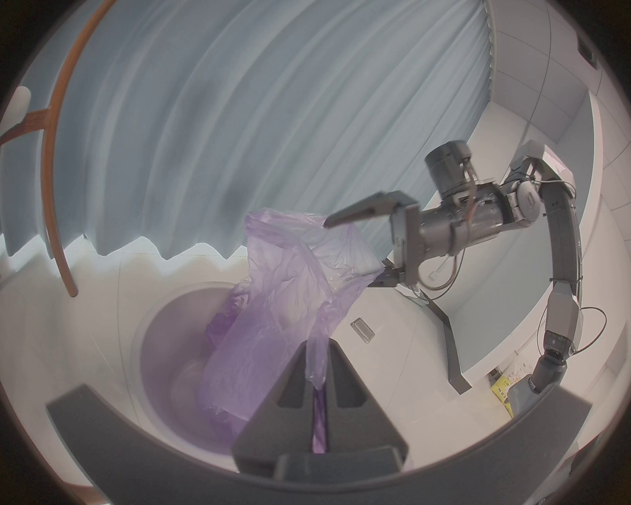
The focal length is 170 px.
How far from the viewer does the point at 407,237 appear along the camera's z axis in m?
0.158

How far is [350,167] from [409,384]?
100.1 cm

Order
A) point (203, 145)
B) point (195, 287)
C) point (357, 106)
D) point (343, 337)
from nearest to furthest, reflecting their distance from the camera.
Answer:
point (195, 287) → point (203, 145) → point (357, 106) → point (343, 337)

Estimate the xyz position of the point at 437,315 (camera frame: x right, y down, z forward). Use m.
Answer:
(1.382, 0.692, 1.588)

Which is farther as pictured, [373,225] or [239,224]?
[373,225]

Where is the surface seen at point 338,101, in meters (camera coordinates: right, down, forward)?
(0.083, -0.540, 0.474)

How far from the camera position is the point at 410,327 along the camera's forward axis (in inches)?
40.69

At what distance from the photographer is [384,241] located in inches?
60.78

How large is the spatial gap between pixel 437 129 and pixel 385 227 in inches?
33.41

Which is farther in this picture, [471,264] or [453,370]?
[471,264]

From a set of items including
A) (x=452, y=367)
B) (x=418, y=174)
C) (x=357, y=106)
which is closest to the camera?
(x=357, y=106)

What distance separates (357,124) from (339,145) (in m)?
0.109

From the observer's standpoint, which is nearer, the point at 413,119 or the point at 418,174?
the point at 413,119

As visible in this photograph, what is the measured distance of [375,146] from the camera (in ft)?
2.149

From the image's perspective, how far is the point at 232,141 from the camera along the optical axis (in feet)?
1.296

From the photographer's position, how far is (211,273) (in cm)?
53.8

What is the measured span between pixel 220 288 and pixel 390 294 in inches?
53.93

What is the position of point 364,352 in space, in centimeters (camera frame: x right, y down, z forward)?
(20.6, 41.2, 63.3)

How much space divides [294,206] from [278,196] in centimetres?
7.3

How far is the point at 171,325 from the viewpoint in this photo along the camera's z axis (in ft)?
0.604

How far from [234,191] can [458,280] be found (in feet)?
7.099

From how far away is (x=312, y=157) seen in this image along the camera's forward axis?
0.569 metres

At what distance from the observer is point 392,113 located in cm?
57.6
